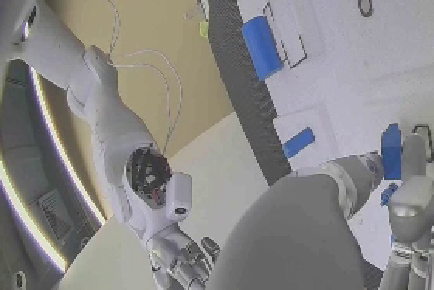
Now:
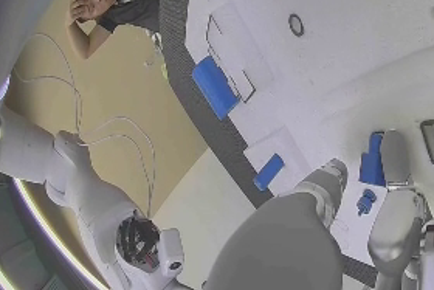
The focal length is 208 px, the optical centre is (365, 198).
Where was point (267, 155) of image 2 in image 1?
[298, 128]
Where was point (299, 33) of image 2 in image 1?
[367, 14]
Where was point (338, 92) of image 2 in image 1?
[390, 79]
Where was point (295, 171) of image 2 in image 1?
[323, 149]
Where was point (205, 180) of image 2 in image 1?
[223, 143]
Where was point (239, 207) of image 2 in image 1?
[254, 177]
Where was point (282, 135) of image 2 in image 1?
[319, 110]
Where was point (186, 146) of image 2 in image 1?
[213, 103]
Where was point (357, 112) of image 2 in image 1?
[405, 102]
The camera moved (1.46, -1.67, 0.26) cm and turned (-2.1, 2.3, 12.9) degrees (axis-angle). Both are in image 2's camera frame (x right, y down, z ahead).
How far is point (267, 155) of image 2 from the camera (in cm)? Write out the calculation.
Same point in image 1: (298, 128)
Lens distortion: too large to triangulate
Depth ≈ 25.2 cm
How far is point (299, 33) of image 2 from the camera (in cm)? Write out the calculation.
Same point in image 1: (367, 14)
Lens distortion: too large to triangulate
Depth ≈ 11.1 cm
